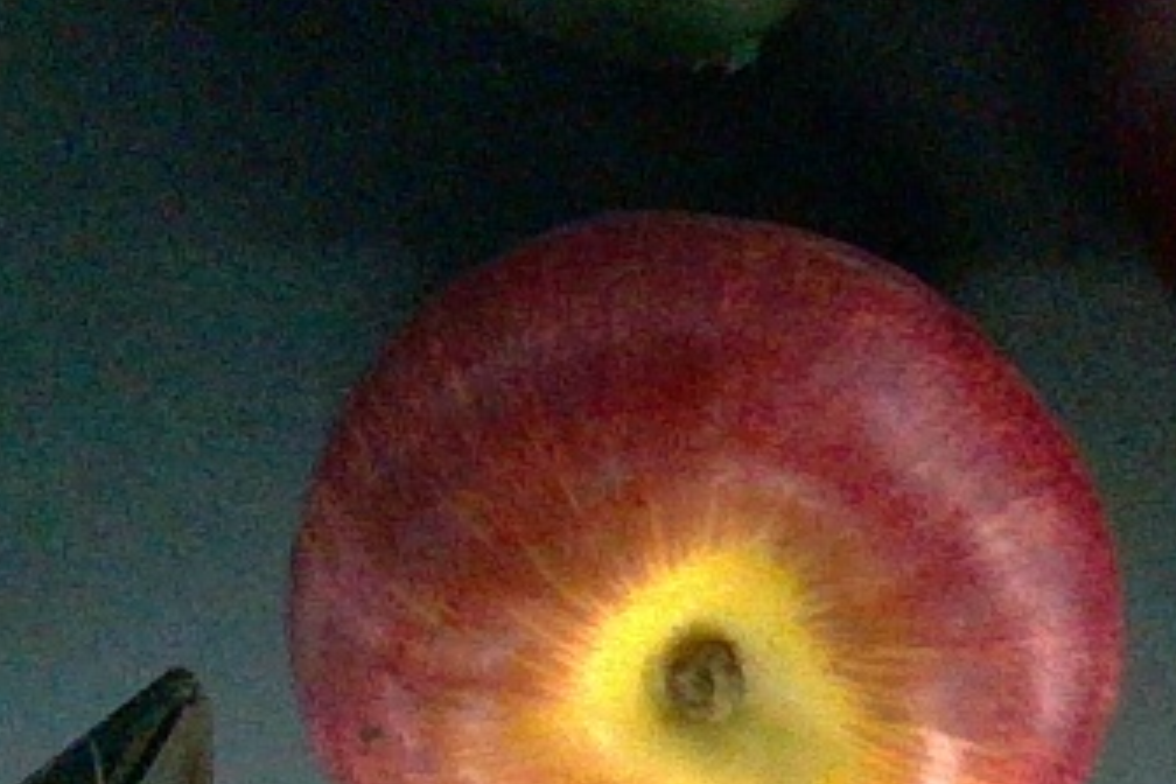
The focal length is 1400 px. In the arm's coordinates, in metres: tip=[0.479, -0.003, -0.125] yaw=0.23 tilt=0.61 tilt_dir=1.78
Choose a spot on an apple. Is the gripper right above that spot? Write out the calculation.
Apple: pixel (705, 610)
Spot straight below the gripper: (757, 703)
Error right in the image ≈ -0.004 m
Error up in the image ≈ 0.007 m
Image right, in the arm's axes = (cos(yaw), sin(yaw)) = (cos(0.23), sin(0.23)) = (0.974, 0.228)
Image up, in the arm's axes = (-sin(yaw), cos(yaw)) = (-0.228, 0.974)
Move = error right × image right + error up × image up = -0.004 × (0.974, 0.228) + 0.007 × (-0.228, 0.974) = (-0.005, 0.006) m
Target = tip + move = (0.479, -0.003) + (-0.005, 0.006) = (0.474, 0.003) m
Distance to move = √((-0.005)² + 0.006²) = 0.008 m
Lined up (within 0.02 m)? 0.008 < 0.02, so yes
